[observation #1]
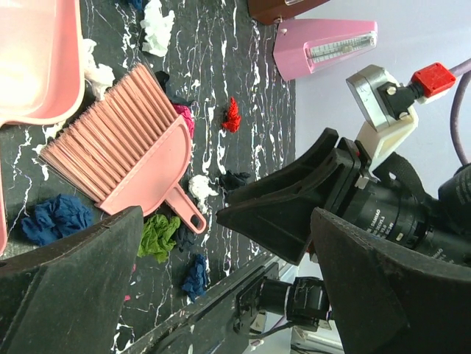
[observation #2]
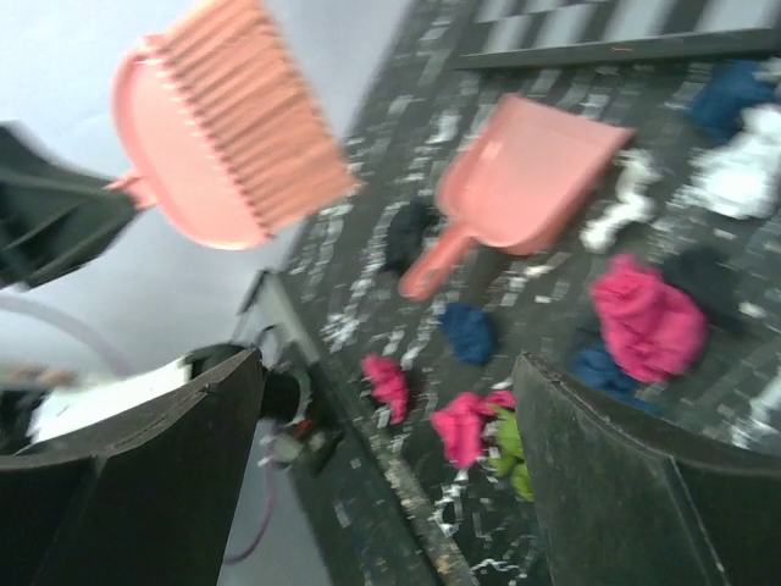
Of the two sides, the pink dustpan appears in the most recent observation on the right.
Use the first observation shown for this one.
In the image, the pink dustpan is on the left.
